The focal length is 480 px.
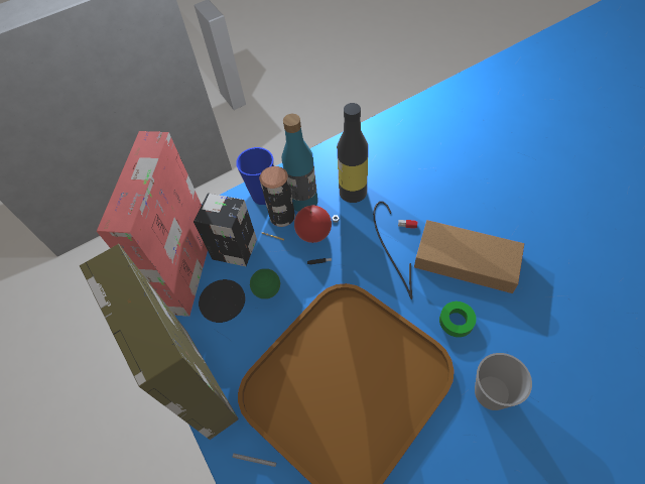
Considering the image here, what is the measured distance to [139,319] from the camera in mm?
570

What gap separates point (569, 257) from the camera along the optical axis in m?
0.92

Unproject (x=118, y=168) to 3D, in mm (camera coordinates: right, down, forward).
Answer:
(-805, -288, 1908)

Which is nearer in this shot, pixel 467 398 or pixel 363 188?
pixel 467 398

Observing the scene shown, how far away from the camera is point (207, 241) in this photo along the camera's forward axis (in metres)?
0.90

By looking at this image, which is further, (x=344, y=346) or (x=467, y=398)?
(x=344, y=346)

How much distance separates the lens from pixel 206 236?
2.912 ft

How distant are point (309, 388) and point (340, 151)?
0.43 metres

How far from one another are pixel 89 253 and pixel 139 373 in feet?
5.65

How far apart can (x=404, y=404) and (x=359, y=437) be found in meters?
0.09

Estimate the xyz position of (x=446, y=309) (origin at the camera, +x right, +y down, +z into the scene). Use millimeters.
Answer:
(221, 119, 858)

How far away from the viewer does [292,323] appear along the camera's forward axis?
866 mm

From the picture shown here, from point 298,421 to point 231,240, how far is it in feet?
1.09

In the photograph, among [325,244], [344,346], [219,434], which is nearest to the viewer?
[219,434]

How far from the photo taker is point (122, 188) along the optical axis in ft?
2.33

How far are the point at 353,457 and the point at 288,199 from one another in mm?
470

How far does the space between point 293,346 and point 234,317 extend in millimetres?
127

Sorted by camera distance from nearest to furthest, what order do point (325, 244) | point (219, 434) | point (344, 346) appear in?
point (219, 434) → point (344, 346) → point (325, 244)

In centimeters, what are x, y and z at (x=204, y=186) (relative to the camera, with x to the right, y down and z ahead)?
(-54.4, -25.7, 222.4)

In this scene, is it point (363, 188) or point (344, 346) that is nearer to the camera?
point (344, 346)

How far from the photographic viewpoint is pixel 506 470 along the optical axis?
0.73 meters

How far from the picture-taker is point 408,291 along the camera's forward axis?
2.944 ft

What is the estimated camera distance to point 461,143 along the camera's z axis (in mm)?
1091
